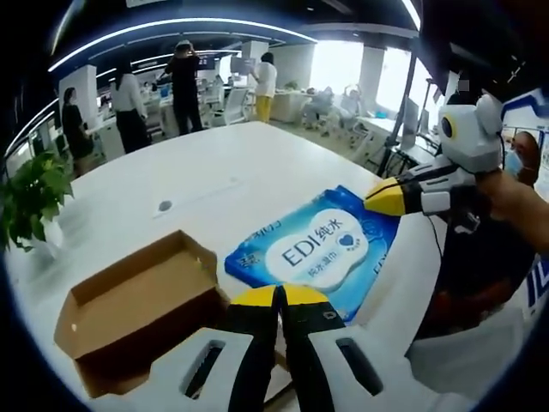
Comparing the white table near (223, 163) with the point at (244, 145), the nearer to the camera is the white table near (223, 163).
From the viewpoint, the point at (303, 163) is farther than the point at (366, 292) by approximately five hundred twenty millimetres.
Looking through the camera, the point at (343, 253) is about one hundred fifty-six millimetres away.
